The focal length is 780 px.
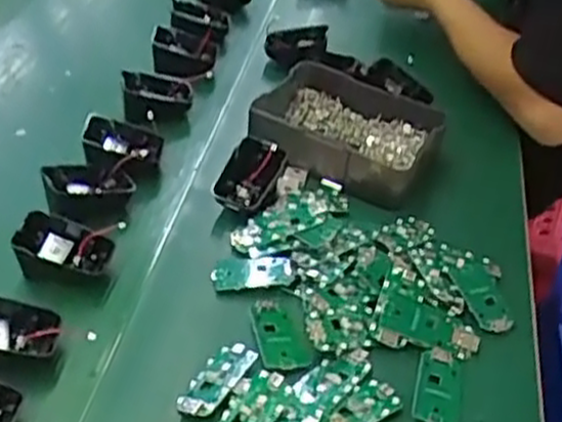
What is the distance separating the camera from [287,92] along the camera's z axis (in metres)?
0.78

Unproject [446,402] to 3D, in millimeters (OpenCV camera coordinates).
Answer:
(112, 129, 515)

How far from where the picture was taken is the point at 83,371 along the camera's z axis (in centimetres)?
53.8

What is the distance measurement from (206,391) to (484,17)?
48.5cm

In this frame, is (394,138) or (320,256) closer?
(320,256)

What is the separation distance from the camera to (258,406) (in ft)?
1.59

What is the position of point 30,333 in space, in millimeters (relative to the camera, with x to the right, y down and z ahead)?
(-171, 84, 539)

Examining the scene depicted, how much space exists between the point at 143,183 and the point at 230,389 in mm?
250

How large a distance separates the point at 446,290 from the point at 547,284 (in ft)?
1.61

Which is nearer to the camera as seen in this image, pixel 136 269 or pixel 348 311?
pixel 348 311

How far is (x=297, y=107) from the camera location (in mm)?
779

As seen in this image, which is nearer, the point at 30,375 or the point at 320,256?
the point at 30,375

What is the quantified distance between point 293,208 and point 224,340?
0.13 meters

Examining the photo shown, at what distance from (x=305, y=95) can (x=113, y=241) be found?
0.27 m

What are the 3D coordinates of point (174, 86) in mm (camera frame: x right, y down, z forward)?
(-108, -126, 806)

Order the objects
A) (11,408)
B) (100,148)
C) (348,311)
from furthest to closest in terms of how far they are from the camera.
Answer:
(100,148)
(348,311)
(11,408)

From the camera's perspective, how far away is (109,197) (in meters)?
0.66

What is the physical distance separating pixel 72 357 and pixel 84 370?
1.2cm

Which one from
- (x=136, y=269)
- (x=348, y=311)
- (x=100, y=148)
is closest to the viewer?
(x=348, y=311)

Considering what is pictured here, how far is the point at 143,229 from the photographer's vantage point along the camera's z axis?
0.67m

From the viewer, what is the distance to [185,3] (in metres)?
0.92

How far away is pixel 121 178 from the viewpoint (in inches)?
26.39

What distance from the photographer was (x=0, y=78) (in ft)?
2.70
